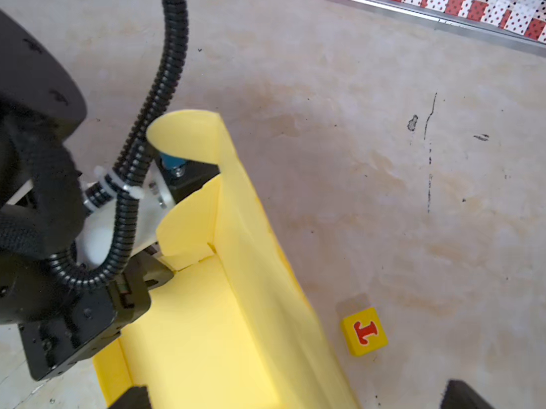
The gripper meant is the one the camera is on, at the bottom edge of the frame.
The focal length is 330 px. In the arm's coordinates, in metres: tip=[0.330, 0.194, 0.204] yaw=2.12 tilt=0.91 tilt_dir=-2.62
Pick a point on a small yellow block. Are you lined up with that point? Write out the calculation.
Small yellow block: at (363, 332)
Where the gripper would land if lowered vertically: (282, 394)
Gap right in the image ≈ 0.066 m
Gap up in the image ≈ 0.041 m
Image right, in the arm's axes = (cos(yaw), sin(yaw)) = (cos(2.12), sin(2.12)) = (-0.522, 0.853)
Image up, in the arm's axes = (-sin(yaw), cos(yaw)) = (-0.853, -0.522)
Move = gap right × image right + gap up × image up = 0.066 × (-0.522, 0.853) + 0.041 × (-0.853, -0.522) = (-0.069, 0.035) m
Target = tip + move = (0.330, 0.194) + (-0.069, 0.035) = (0.261, 0.229) m
Length of the move = √((-0.069)² + 0.035²) = 0.077 m
Lined up (within 0.02 m)? 0.077 ≥ 0.02, so no
